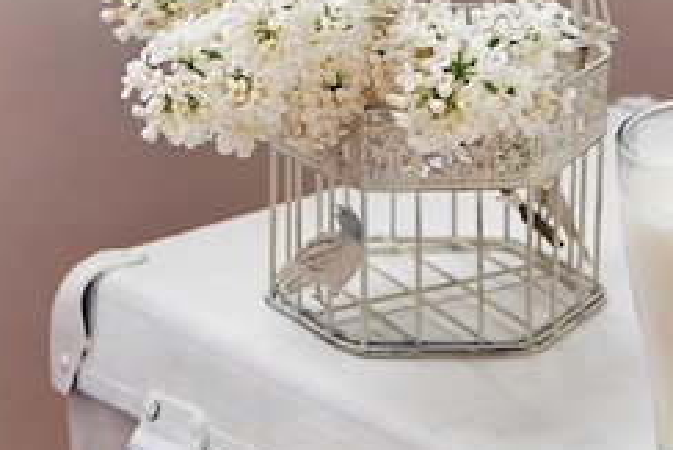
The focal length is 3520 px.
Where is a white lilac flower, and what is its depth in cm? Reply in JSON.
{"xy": [324, 45], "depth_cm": 108.3}
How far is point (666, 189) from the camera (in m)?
1.043
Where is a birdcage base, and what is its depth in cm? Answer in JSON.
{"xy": [448, 299], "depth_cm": 117.0}
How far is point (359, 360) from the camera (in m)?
1.140
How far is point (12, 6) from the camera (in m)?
1.360
